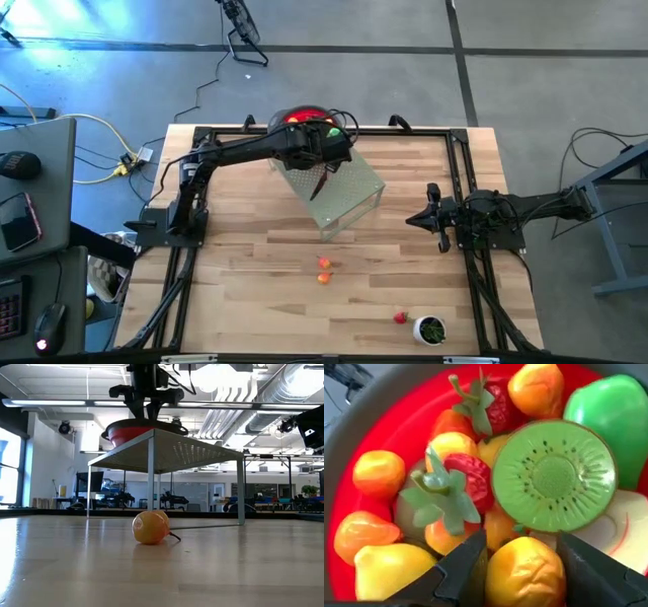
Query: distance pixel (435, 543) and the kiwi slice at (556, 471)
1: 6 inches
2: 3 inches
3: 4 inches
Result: 2
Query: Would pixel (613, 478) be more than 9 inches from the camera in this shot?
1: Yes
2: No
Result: 2
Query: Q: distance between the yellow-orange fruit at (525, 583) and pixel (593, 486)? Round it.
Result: 2 inches
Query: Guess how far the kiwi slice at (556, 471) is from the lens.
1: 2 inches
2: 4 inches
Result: 2
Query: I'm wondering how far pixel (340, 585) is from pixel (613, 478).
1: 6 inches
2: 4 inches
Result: 1
